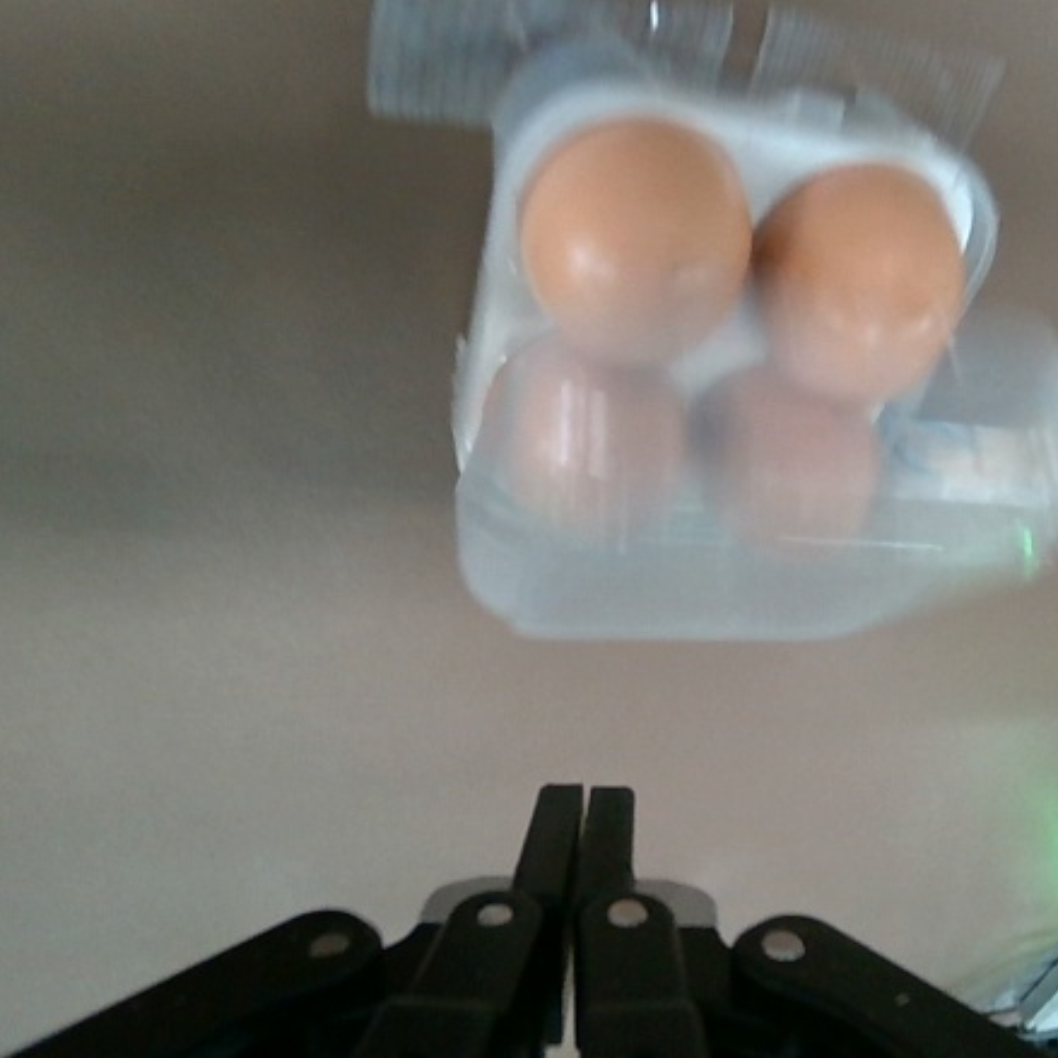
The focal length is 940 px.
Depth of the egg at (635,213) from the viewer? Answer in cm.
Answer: 17 cm.
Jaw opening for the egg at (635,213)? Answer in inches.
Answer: 2 in.
